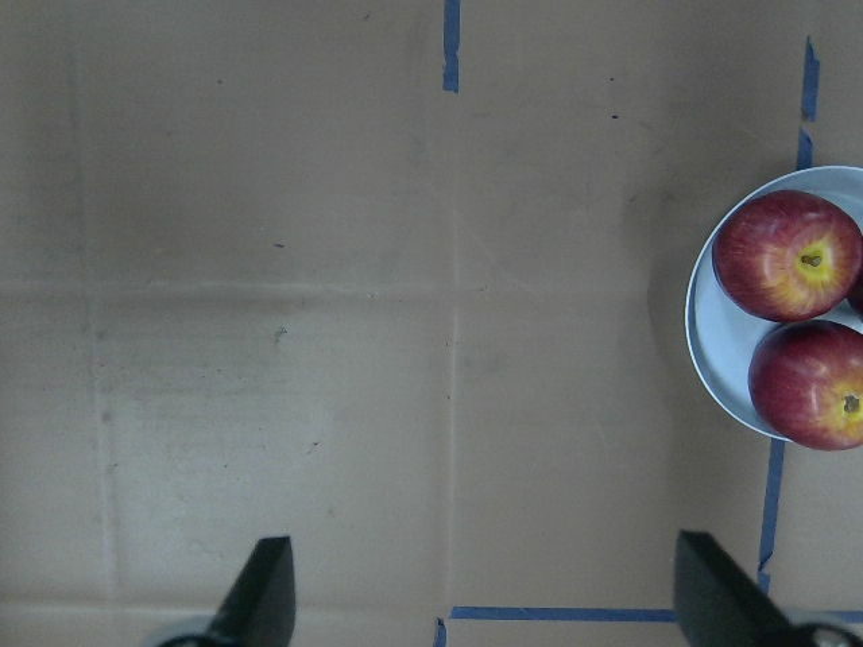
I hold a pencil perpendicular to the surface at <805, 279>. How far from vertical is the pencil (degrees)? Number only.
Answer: 5
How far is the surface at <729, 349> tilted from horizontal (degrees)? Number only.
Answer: 1
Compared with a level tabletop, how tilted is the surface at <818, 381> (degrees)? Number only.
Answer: 30
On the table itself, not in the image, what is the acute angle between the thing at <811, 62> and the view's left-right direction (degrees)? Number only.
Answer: 87
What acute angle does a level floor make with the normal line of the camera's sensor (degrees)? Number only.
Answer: 82
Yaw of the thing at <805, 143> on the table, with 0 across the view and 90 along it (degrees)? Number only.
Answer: 88
